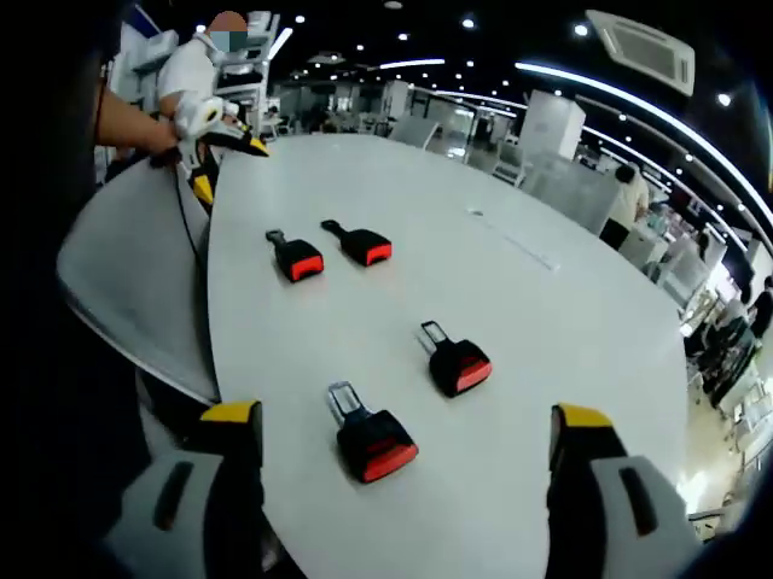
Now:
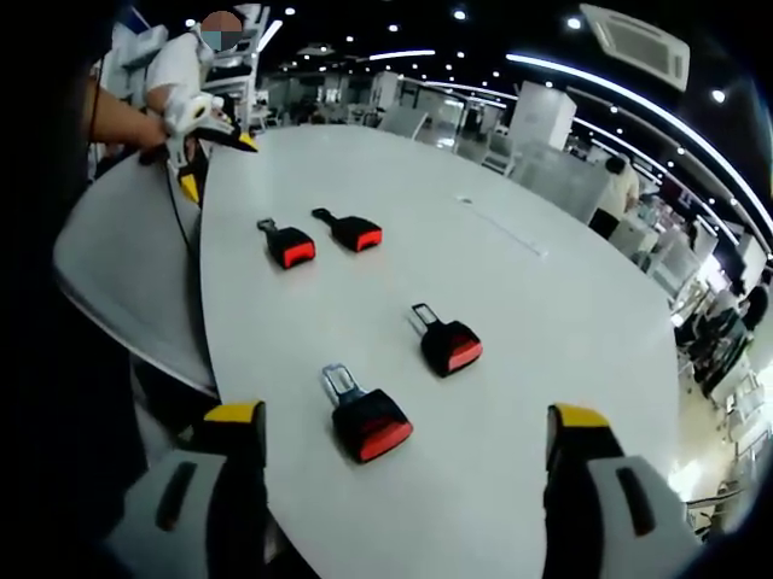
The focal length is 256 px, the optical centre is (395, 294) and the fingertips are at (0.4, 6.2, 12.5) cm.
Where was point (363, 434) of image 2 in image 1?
[368, 455]
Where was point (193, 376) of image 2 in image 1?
[197, 389]
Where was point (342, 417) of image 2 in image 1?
[347, 437]
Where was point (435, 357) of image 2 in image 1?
[443, 377]
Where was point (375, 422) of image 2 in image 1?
[380, 444]
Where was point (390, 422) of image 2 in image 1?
[395, 445]
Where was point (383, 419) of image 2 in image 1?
[389, 440]
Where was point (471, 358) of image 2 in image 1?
[480, 379]
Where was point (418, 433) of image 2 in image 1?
[424, 455]
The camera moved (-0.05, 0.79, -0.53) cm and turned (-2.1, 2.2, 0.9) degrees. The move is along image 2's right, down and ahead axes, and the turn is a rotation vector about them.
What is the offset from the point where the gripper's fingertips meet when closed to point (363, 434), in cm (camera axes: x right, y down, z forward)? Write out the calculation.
Match in image 1: (368, 455)
Lens distortion: too large to triangulate
Depth by eye ≈ 16.1 cm
Right of the camera ≈ -2.2 cm
Down from the camera ≈ 9.9 cm
Offset = (right, down, depth) - fingertips = (-2.2, 9.9, 16.1) - (0.4, 6.2, 12.5) = (-2.6, 3.7, 3.6) cm
Is that point where the fingertips would close? no
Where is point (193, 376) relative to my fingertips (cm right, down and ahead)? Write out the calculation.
Match in image 1: (197, 389)
Lens distortion: too large to triangulate
Depth by eye ≈ 16.5 cm
Right of the camera ≈ -17.8 cm
Down from the camera ≈ 7.3 cm
Offset = (right, down, depth) - fingertips = (-17.8, 7.3, 16.5) - (0.4, 6.2, 12.5) = (-18.2, 1.1, 4.0) cm
Is that point where the fingertips would close? no
